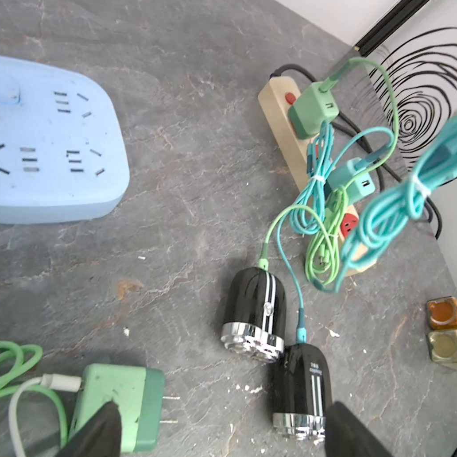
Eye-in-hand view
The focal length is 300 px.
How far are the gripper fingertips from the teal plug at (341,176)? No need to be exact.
0.28 m
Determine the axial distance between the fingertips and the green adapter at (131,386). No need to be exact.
0.06 m
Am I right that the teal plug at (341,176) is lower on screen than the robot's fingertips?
No
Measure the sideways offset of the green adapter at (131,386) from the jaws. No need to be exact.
Left 0.05 m
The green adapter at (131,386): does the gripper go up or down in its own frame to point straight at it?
Down
